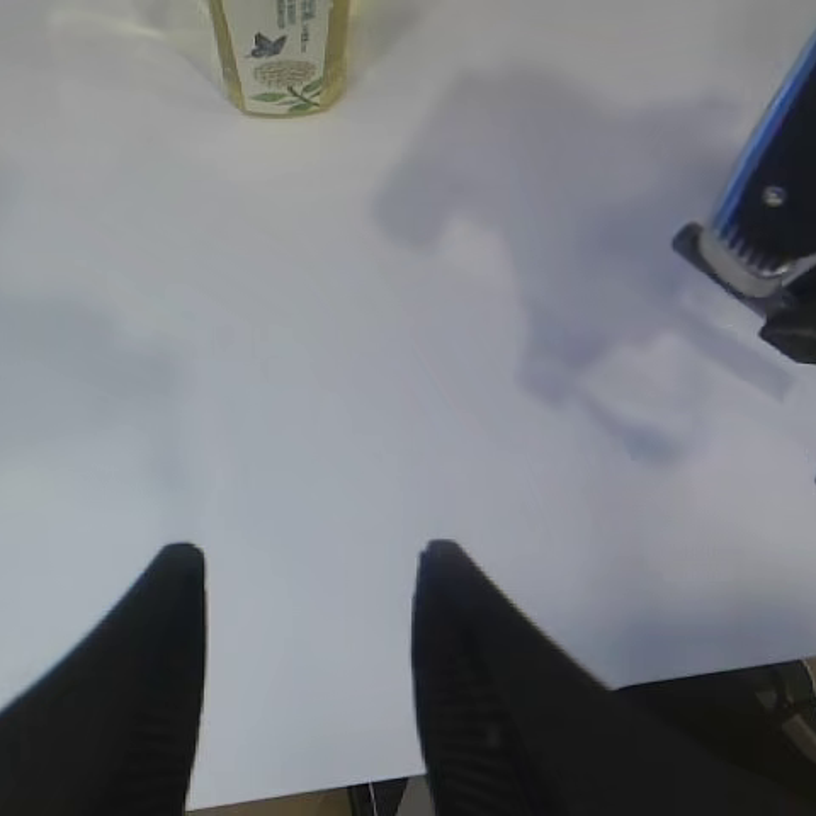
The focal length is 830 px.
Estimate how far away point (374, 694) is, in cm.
39.0
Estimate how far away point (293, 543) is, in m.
0.400
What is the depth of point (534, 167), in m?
0.423
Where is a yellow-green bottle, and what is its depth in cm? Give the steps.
Position in the image: (283, 46)
Edges: (221, 58), (345, 58)
Size in the image = 345 - 221 = 124 px
True size: about 5.8 cm
Distance = focal length * true size / size in the image = 830 * 5.8 / 124 = 38.8 cm
